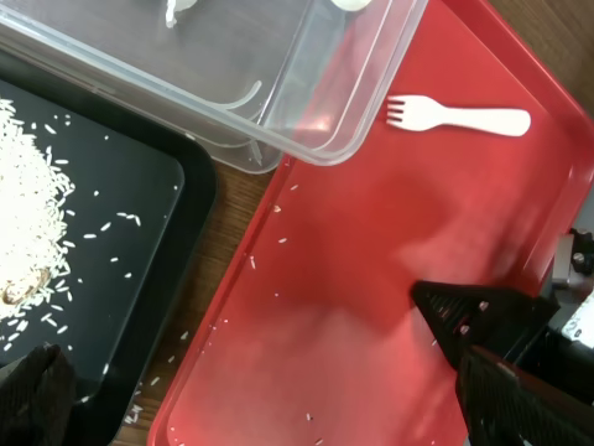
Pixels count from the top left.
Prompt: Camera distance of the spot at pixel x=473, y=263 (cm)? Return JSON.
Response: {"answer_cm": 37.4}

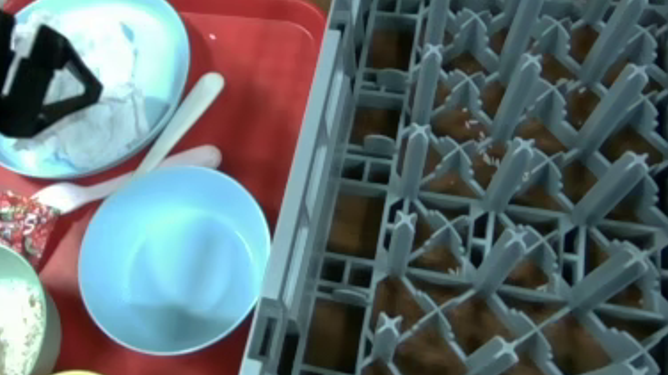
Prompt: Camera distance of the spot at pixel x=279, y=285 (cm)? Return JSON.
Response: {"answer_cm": 27.3}

